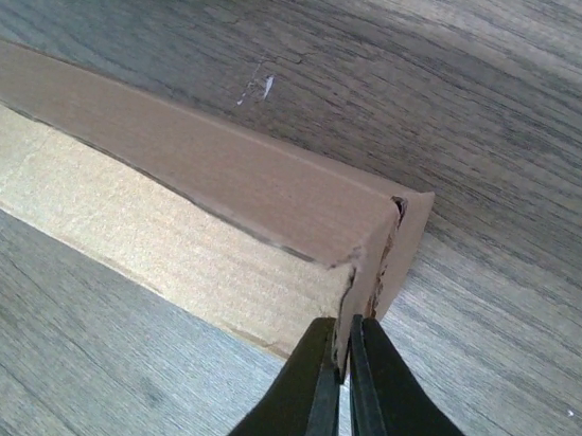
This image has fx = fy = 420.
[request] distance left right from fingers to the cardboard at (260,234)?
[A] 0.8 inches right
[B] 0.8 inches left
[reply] B
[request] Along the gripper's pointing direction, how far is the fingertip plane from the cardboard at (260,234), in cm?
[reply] 1.9 centimetres
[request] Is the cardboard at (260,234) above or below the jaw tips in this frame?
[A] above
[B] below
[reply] A
